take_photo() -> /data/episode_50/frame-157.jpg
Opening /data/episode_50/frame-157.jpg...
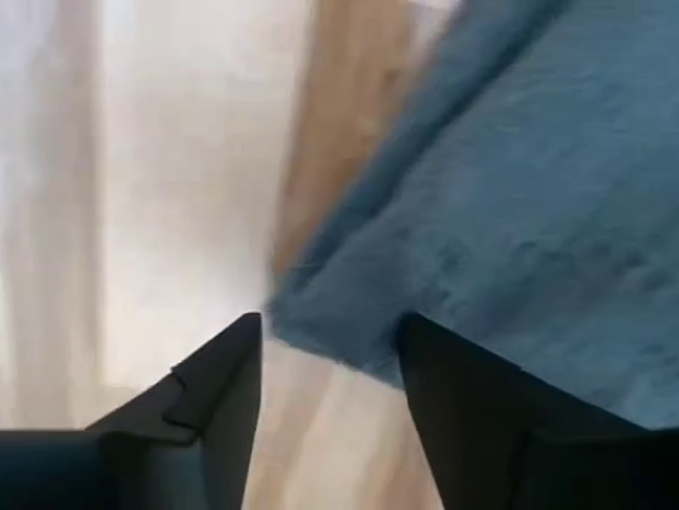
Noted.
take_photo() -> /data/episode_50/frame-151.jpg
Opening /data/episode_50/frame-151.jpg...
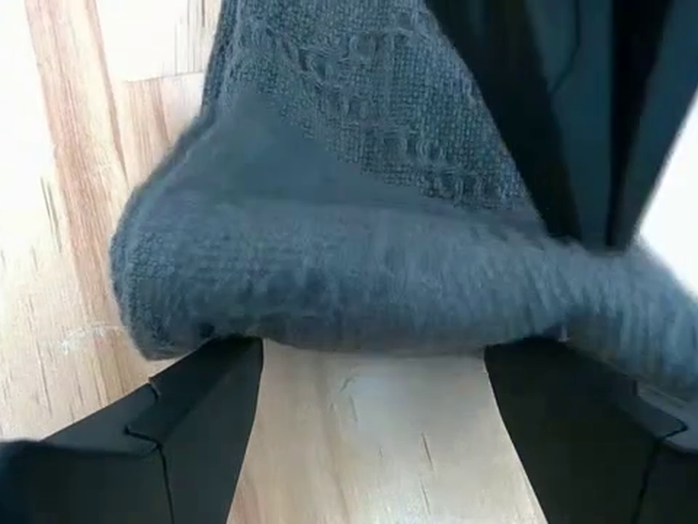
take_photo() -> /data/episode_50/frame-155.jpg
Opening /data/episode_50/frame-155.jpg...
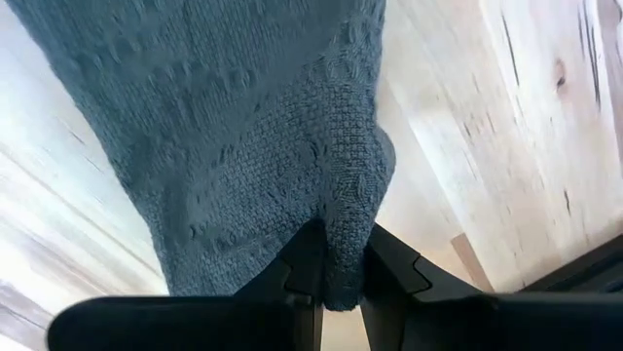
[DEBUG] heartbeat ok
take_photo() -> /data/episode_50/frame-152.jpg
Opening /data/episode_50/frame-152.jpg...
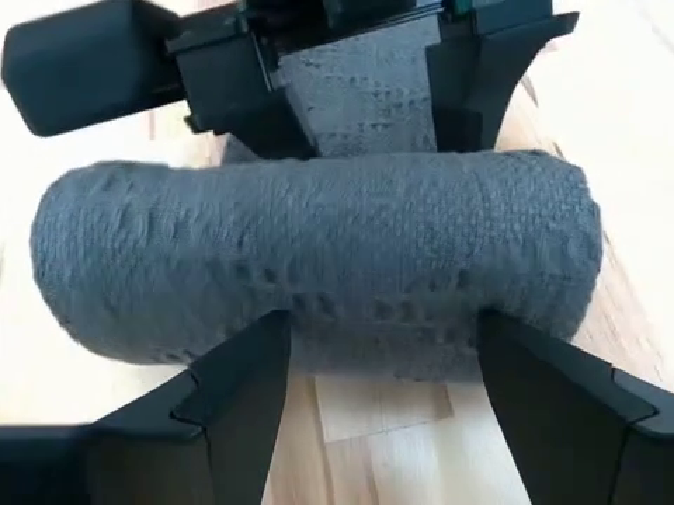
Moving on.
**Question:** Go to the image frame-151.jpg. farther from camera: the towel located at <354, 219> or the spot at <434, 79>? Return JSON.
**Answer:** {"result": "spot at <434, 79>"}

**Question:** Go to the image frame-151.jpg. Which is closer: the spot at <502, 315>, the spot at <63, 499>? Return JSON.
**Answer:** {"result": "spot at <63, 499>"}

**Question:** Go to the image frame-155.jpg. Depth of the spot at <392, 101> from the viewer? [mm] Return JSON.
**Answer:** {"result_mm": 130}

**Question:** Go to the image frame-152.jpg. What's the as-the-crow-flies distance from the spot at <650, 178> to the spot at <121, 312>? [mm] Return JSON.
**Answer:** {"result_mm": 209}

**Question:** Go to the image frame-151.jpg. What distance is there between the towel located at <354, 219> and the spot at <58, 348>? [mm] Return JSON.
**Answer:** {"result_mm": 84}

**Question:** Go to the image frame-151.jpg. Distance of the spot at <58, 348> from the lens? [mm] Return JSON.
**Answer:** {"result_mm": 118}

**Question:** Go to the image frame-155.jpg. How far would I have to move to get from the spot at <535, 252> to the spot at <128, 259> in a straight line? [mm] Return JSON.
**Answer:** {"result_mm": 217}

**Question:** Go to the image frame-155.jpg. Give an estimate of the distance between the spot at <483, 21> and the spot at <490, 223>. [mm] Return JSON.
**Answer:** {"result_mm": 100}

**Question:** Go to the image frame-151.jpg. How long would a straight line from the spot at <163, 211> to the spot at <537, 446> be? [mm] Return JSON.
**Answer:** {"result_mm": 83}

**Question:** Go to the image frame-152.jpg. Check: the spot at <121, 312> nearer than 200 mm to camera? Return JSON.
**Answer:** {"result": true}

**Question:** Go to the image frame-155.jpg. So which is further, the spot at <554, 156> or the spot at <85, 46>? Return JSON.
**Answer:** {"result": "spot at <554, 156>"}

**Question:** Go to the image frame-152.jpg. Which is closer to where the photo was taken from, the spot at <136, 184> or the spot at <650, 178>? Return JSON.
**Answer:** {"result": "spot at <136, 184>"}

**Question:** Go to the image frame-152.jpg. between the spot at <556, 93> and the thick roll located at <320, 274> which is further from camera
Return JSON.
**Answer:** {"result": "spot at <556, 93>"}

